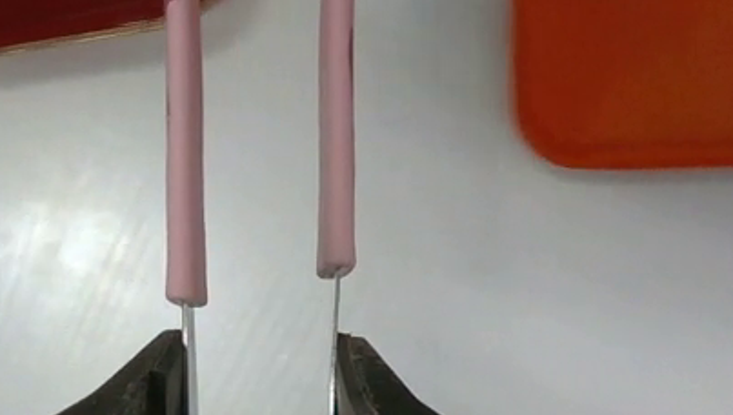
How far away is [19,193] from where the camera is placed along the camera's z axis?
0.944 ft

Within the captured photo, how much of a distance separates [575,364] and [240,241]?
13.7cm

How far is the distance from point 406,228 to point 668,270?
9.8cm

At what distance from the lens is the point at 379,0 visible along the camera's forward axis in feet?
0.911

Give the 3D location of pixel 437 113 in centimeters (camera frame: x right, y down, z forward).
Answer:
(2.4, -3.3, 28.7)

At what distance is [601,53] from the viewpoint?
0.927 feet

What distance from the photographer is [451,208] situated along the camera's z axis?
0.965ft

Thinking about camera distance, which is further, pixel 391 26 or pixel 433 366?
pixel 433 366

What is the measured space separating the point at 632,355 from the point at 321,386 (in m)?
0.120

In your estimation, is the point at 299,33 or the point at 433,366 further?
the point at 433,366

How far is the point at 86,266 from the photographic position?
0.966 feet

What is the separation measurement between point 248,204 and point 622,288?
0.143 metres

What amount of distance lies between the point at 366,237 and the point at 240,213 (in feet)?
0.156

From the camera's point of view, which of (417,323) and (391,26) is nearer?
(391,26)

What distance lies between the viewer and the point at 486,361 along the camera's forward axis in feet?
1.009

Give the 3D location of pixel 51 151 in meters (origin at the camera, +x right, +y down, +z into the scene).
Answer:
(-0.117, -0.021, 0.285)

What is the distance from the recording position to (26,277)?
29.5 cm

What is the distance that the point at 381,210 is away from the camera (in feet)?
0.963

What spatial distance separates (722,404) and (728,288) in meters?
0.048

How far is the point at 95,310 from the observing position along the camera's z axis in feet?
0.979

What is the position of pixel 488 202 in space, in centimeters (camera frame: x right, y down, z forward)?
(4.4, -0.1, 29.4)
